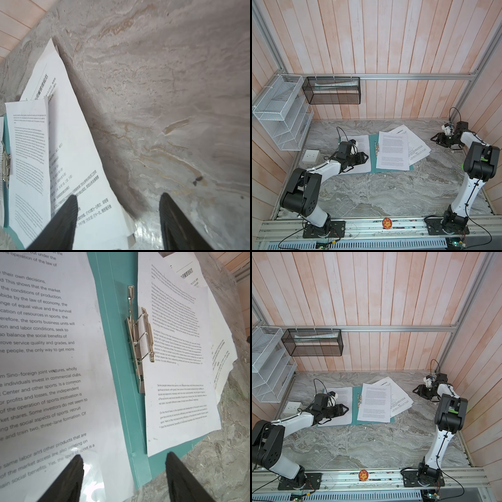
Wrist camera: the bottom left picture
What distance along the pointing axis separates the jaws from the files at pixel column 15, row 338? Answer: ~6.1 centimeters
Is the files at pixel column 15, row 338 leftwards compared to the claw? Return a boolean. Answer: true
